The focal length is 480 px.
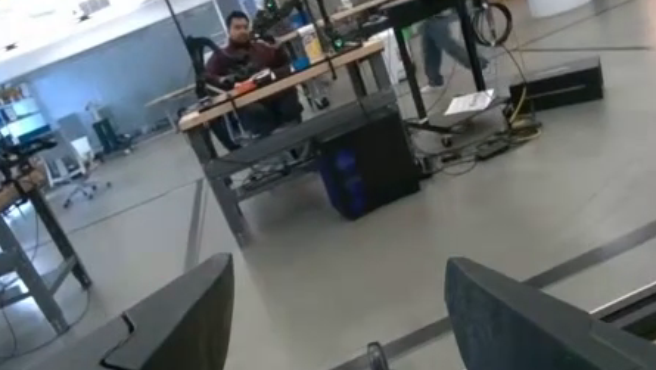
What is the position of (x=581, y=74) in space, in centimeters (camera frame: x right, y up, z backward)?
(130.5, 57.1, -254.9)

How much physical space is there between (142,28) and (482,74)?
9.270 ft

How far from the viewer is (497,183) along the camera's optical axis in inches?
82.08

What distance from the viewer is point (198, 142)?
104.91 inches

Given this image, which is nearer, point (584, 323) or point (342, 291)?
point (584, 323)

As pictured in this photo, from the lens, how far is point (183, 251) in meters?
2.569

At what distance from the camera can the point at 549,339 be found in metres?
0.072

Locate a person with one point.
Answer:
(242, 47)

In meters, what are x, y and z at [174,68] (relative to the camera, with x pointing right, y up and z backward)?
(-1.379, 1.043, -4.207)

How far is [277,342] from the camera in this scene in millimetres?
1645

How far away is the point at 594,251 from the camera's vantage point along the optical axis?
5.035 feet

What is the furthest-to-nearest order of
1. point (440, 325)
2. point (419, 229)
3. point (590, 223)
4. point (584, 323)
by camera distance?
1. point (419, 229)
2. point (590, 223)
3. point (440, 325)
4. point (584, 323)

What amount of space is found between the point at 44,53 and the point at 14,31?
31.7cm

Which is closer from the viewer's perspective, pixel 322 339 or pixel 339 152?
pixel 322 339

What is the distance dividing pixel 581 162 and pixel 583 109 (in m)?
0.542

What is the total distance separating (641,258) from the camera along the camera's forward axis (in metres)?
1.436

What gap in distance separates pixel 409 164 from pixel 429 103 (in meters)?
0.928

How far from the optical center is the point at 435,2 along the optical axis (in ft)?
8.761
